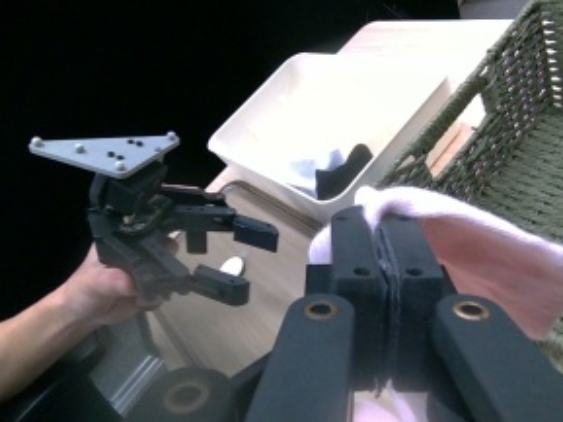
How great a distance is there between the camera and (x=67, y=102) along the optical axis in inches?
49.29

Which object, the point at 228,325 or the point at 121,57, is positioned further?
the point at 121,57

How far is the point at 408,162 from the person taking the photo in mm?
308

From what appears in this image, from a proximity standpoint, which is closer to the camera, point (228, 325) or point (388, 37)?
point (228, 325)

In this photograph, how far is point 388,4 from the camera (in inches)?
61.38

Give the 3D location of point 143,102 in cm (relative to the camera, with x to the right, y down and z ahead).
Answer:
(-41.7, -33.4, 135.4)

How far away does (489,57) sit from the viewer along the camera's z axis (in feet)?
1.033

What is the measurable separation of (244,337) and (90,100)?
107.6 centimetres

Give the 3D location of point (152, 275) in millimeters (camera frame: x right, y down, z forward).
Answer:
(-88, 45, 304)

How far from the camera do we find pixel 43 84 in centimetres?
121.3

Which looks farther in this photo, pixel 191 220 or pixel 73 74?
pixel 73 74

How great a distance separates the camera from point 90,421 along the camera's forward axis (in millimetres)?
561

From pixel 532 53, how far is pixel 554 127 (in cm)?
7.5

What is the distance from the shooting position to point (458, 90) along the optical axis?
12.27 inches

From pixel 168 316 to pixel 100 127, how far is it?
95.3 cm

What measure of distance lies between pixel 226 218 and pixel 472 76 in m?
0.226

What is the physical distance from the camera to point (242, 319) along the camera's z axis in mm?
457

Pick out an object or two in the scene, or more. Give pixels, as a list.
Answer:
- sock [513,255]
